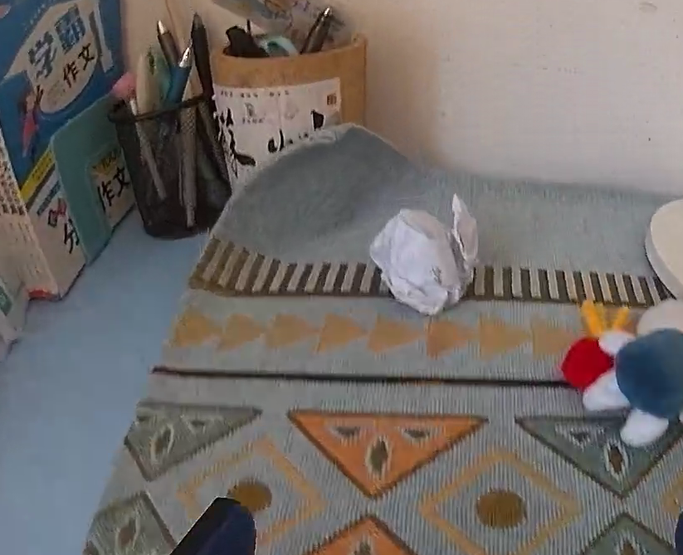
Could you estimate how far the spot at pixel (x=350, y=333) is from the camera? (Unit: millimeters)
Roughly 257mm.
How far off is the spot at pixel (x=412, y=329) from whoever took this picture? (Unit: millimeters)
Close to 254mm.
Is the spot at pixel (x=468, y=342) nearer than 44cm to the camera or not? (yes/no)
yes
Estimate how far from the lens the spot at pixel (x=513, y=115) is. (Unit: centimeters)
About 33.8cm.
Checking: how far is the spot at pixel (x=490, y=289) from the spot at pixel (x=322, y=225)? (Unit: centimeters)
About 11.1cm apart.
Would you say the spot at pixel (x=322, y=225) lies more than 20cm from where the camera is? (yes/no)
yes
